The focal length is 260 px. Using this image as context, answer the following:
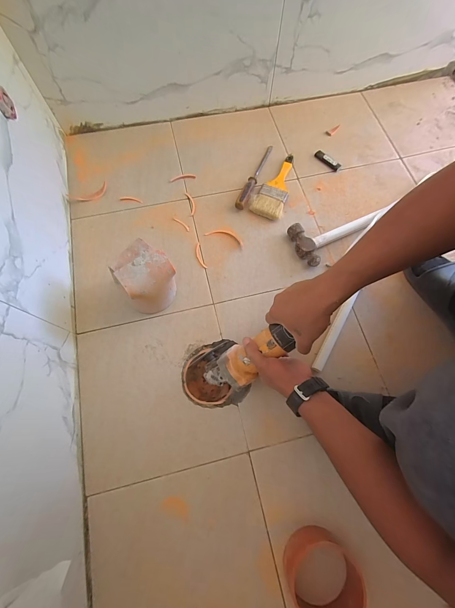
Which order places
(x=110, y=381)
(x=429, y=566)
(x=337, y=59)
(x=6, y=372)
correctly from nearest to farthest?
(x=429, y=566), (x=6, y=372), (x=110, y=381), (x=337, y=59)

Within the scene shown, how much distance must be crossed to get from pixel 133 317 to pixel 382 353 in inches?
21.08

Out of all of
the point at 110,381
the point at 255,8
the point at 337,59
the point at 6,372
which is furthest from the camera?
the point at 337,59

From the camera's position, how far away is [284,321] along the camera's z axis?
0.419 m

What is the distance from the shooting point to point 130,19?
54.6 centimetres

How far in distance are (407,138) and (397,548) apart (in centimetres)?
94.4

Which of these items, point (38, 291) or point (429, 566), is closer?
point (429, 566)

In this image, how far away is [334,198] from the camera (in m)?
0.695

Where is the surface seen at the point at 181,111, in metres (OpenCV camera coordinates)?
(-0.130, -0.549, 0.753)

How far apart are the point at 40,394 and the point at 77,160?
24.51 inches

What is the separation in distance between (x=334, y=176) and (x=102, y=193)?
61.4 cm

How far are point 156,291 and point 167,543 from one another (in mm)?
427

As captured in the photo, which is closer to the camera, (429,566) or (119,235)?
(429,566)

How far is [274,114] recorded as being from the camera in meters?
0.803

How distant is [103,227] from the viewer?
2.130ft

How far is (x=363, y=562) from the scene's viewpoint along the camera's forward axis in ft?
1.396

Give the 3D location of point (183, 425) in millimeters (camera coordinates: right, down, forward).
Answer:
(-83, 230, 503)

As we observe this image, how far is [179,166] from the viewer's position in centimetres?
71.2

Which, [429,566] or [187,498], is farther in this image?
[187,498]

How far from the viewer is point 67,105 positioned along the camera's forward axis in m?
0.671

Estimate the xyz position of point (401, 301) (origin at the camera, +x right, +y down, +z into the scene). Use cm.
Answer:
(38.7, -0.6, 59.0)

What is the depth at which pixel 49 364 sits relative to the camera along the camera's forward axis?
17.69 inches

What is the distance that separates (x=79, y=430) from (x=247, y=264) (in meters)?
0.476
